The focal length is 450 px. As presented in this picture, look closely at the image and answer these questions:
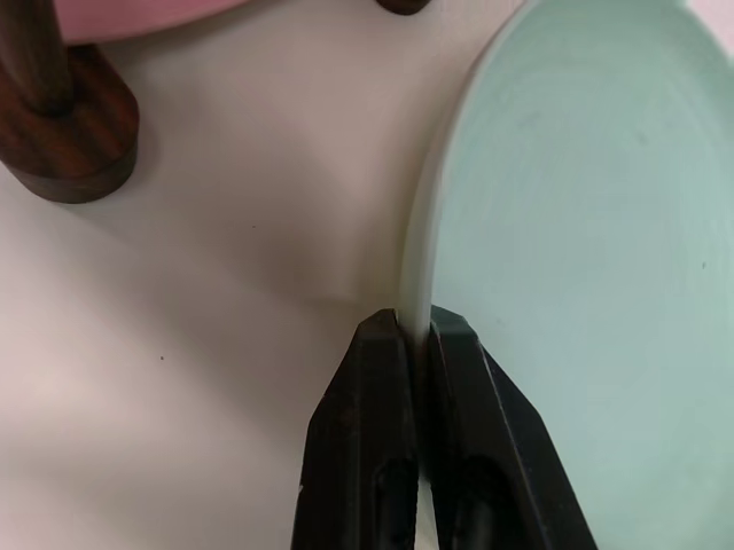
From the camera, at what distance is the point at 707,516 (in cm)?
14.9

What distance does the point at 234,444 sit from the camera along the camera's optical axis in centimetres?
10.4

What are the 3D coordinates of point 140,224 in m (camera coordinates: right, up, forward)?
(-0.050, 0.012, 0.102)

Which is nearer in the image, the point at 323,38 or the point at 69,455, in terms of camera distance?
the point at 69,455

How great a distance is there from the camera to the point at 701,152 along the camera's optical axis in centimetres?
16.0

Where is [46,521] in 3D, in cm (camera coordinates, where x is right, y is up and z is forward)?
(-6.4, -5.0, 9.1)

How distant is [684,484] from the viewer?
5.90 inches

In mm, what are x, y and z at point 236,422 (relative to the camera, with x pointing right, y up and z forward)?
(-29, -34, 104)

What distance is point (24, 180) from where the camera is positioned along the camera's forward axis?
88 millimetres

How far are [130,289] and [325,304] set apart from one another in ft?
0.147

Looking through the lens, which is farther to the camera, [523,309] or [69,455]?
[523,309]

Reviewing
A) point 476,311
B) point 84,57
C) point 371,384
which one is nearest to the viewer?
point 371,384

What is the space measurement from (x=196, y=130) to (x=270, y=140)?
0.057ft

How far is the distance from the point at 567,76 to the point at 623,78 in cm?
2.6

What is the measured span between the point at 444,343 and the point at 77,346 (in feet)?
0.255

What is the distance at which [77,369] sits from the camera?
0.314 ft

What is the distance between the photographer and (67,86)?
0.082m

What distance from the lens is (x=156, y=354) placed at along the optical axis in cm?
10.1

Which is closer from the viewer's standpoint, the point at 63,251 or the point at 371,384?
the point at 371,384

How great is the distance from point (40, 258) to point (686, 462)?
0.199 meters

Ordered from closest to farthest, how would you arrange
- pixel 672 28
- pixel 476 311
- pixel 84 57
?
pixel 84 57
pixel 476 311
pixel 672 28

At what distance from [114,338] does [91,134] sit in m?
0.043

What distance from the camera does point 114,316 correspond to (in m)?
0.099
